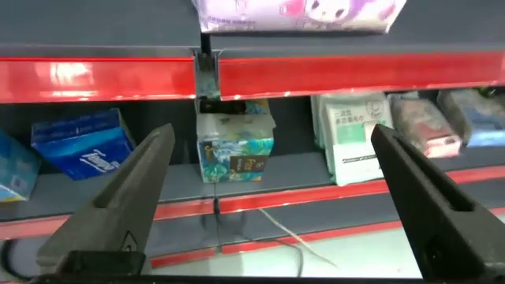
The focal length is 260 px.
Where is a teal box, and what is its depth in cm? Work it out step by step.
Pixel: (235, 135)
Edges: (198, 148), (271, 148)
Apparent span = 271 - 198 = 73 px
True span ≈ 13.6 cm
Depth = focal length × true span / apparent span = 260 × 13.6 / 73 = 48.4 cm
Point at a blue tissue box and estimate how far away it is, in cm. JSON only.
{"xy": [84, 143], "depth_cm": 49.4}
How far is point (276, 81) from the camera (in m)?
0.27
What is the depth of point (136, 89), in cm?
24.2
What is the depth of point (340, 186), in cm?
64.8
